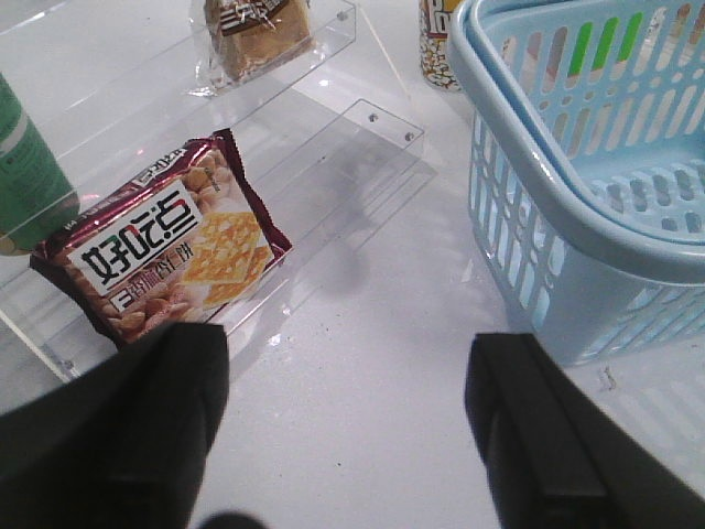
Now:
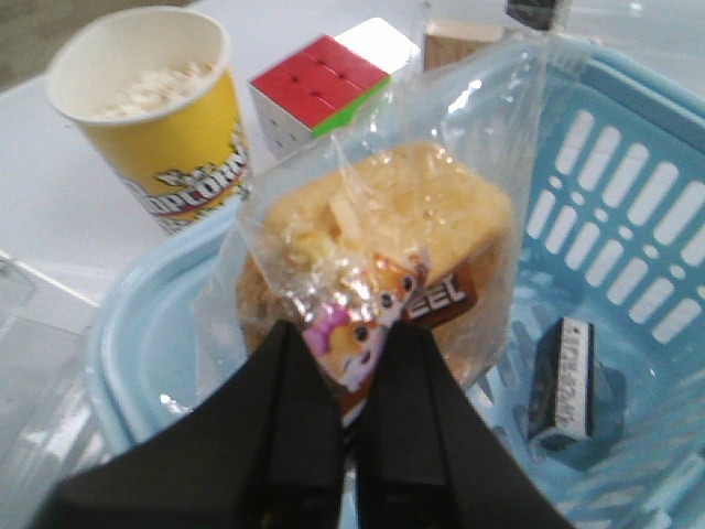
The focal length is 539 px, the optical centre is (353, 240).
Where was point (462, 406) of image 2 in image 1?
on the gripper
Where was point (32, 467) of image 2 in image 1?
[289, 180]
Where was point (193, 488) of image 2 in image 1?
on the gripper
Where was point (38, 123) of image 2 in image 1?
out of view
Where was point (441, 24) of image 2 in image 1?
out of view
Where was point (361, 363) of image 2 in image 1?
out of view
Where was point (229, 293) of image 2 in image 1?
out of view
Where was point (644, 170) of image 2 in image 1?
out of view
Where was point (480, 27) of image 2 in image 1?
out of view
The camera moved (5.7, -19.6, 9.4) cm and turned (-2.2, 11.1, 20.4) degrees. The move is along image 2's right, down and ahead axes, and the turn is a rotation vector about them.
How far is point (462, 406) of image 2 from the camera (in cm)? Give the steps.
Match in image 1: it moves with the camera, so can't triangulate
Depth ≈ 8.7 cm
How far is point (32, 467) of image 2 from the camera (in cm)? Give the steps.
Match in image 1: (289, 180)
Lens distortion: small
Corrected for the turn = (289, 180) rotated by (2.2, -11.1, -20.4) degrees = (159, 203)
Shift in y = 203 − 467 = -264 px
Pixels from centre = 203 − 240 = -37 px
Depth = (focal length × move down − pixels from centre × move ahead) / shift = (539 × (-19.6) − (-37) × 9.4) / (-264) = (-10564.4 − (-347.8)) / (-264) = -10216.6 / (-264) = 38.7 cm
